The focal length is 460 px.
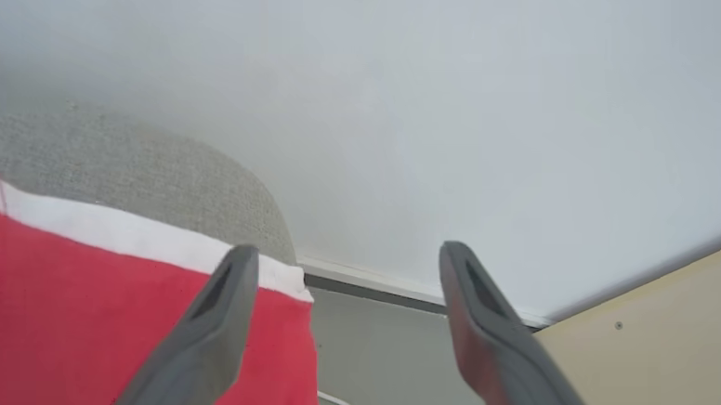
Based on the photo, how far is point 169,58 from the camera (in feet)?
1.233

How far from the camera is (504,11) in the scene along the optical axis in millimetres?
372

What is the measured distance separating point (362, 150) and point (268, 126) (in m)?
0.094

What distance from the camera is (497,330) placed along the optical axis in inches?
3.24

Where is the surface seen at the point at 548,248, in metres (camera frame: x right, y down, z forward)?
(0.257, 0.063, 0.615)

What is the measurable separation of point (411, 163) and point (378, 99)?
8.7 centimetres

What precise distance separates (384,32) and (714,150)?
41.0cm

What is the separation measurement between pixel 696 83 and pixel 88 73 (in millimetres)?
545

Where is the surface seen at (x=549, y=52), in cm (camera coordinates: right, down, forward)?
(16.3, -12.8, 40.1)

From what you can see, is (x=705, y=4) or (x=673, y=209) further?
(x=673, y=209)

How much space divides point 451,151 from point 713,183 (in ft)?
1.179

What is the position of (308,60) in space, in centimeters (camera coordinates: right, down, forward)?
(-4.2, -11.6, 38.7)

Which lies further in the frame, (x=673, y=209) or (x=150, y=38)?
(x=673, y=209)

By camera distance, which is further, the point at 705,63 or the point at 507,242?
the point at 507,242

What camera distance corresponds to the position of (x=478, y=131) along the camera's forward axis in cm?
45.8

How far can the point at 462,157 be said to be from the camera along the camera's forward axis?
0.480 m

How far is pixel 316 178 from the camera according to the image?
485 mm

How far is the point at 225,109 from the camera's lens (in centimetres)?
41.4

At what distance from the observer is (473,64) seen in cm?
40.3

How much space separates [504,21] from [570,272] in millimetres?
434

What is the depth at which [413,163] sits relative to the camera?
0.480 metres

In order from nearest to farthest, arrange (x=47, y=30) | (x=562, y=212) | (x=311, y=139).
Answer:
(x=47, y=30), (x=311, y=139), (x=562, y=212)

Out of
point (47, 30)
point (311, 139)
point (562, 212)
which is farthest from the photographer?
point (562, 212)
